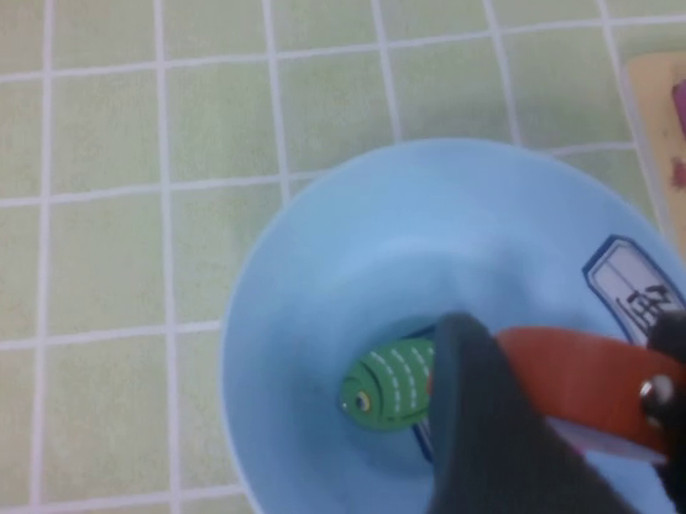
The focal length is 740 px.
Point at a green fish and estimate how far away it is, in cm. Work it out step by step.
Pixel: (391, 382)
Endpoints: (381, 430), (389, 343)
Size in the image = sqrt((389 - 381)^2 + (430 - 343)^2) = 87 px
Real size ≈ 2.4 cm
Depth = focal length * real size / size in the image = 740 * 2.4 / 87 = 20.4 cm
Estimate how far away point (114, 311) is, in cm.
23.3
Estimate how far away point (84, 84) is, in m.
0.266
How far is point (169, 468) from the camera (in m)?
0.215
